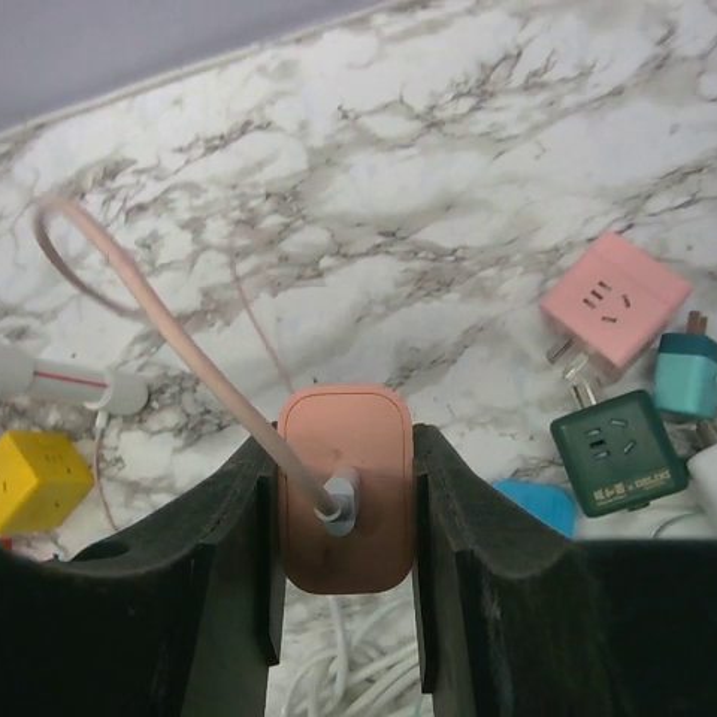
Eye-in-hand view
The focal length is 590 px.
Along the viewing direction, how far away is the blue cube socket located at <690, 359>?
Roughly 13 inches.
